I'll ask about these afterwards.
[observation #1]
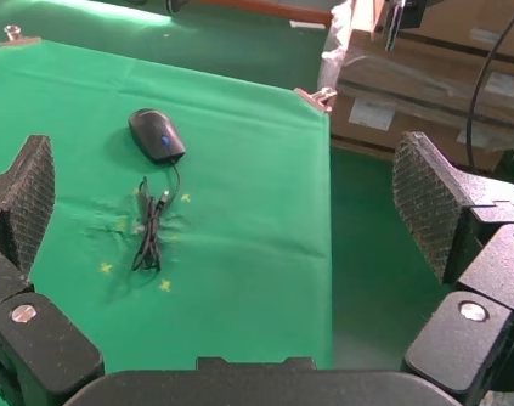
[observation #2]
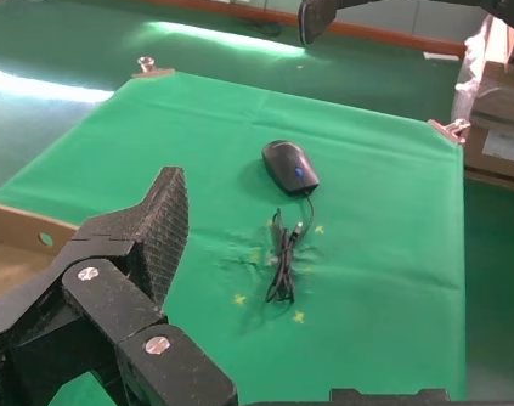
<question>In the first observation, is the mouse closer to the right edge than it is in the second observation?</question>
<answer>no</answer>
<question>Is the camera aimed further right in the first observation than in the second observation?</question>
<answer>yes</answer>
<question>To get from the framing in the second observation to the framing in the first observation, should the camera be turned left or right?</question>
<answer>right</answer>
